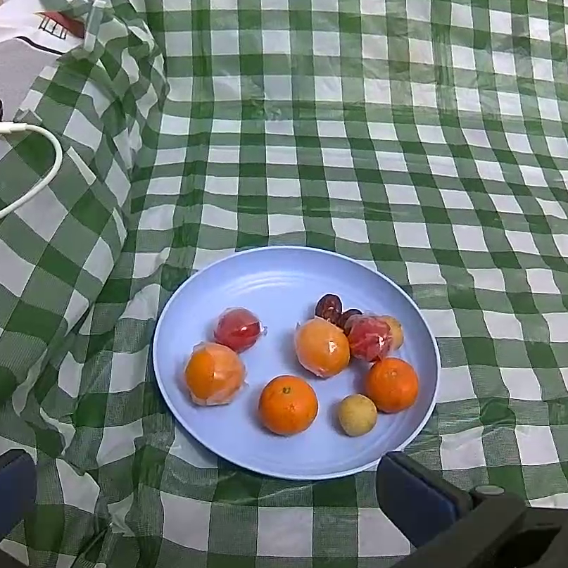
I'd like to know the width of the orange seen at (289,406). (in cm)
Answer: Roughly 3.7 centimetres.
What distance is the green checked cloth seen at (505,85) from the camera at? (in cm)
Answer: Roughly 55.2 centimetres.
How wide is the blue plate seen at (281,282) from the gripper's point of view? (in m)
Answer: Roughly 0.198 metres.
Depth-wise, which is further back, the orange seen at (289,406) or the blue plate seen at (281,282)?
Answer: The blue plate.
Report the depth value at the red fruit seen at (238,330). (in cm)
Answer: Roughly 36.1 centimetres.
